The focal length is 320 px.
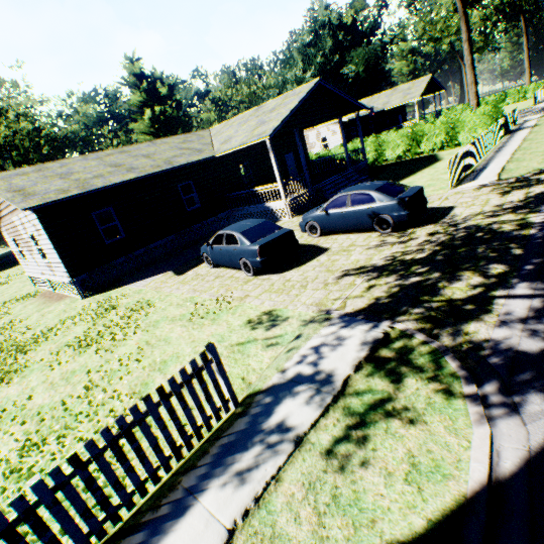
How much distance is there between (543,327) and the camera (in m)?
5.09

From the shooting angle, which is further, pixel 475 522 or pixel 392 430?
pixel 392 430

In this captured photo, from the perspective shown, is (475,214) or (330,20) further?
(330,20)

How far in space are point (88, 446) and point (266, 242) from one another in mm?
7633

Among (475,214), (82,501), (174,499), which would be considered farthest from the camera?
(475,214)

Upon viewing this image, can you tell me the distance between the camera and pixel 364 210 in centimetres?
1140

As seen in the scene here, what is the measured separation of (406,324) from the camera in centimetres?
614

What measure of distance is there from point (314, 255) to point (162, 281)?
22.7 ft

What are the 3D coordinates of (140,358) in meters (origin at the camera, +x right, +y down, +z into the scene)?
(-3.30, 2.18, 8.12)

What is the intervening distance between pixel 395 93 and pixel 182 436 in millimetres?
50736

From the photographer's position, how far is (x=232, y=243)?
454 inches

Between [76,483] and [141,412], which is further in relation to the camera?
[76,483]

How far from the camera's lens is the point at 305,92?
1812 cm

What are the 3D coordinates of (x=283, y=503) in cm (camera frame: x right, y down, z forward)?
(13, 264, 367)

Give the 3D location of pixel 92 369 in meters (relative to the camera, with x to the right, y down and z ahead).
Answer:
(-4.64, 2.53, 8.34)

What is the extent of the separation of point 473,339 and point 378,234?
6.66 metres

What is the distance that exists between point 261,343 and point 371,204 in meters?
6.76

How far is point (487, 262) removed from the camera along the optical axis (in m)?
7.37

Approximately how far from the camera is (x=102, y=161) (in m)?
18.1

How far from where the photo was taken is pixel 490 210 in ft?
33.7

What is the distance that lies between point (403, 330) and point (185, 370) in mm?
3885

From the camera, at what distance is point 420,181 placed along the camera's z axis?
1747 centimetres

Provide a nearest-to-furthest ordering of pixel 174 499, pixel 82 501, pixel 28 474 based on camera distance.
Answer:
pixel 82 501
pixel 174 499
pixel 28 474
